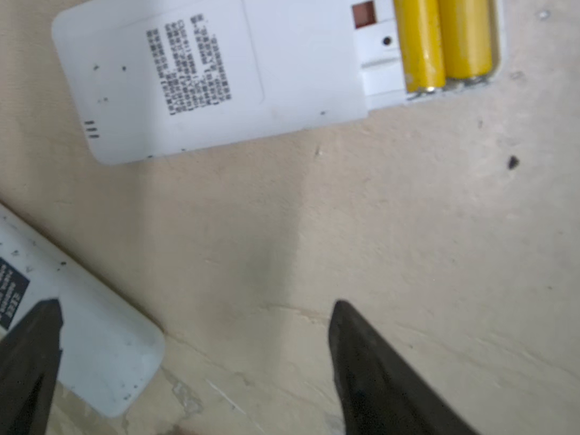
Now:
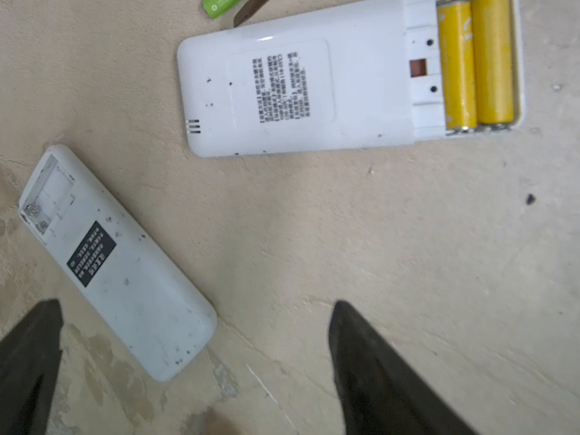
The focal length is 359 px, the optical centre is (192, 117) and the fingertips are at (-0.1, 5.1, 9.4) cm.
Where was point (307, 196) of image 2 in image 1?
[248, 191]
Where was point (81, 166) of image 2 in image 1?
out of view
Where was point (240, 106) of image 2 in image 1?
[141, 97]
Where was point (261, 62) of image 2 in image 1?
[159, 34]
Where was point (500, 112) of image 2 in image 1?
[474, 61]
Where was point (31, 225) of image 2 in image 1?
out of view
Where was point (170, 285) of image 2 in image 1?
[101, 318]
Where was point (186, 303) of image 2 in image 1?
[123, 335]
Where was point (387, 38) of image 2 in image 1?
out of view
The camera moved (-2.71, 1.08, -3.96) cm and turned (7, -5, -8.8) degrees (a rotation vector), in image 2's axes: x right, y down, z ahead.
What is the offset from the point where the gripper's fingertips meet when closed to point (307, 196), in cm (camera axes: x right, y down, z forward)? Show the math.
Match in image 1: (248, 191)
Lens distortion: small
Without the rotation = (248, 191) rotated by (-7, 5, 8.8) degrees = (267, 250)
Parallax in y = 250 - 196 = 54 px
Pixels from centre = 250 - 117 = 133 px
Depth = (focal length * move down - pixels from centre * move ahead) / parallax = (359 * 1.08 - 133 * (-3.96)) / 54 = (387.72 - (-526.68)) / 54 = 914.4 / 54 = 16.9 cm
Right of the camera ≈ 5.5 cm
Down from the camera ≈ 3.5 cm
Offset = (right, down, depth) - fingertips = (5.5, 3.5, 16.9) - (-0.1, 5.1, 9.4) = (5.6, -1.6, 7.5) cm
Between the fingers? no
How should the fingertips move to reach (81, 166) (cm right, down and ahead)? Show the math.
Match in image 1: out of view, so can't triangulate
Estimated depth ≈ 20.7 cm
Right of the camera = (x - centre x) * depth / focal length = (81 - 192) * 20.7 / 359 = -6.4 cm
Down from the camera = (y - centre y) * depth / focal length = (166 - 117) * 20.7 / 359 = 2.8 cm
Offset = (right, down, depth) - fingertips = (-6.4, 2.8, 20.7) - (-0.1, 5.1, 9.4) = (-6.3, -2.3, 11.3) cm
Between the fingers? no
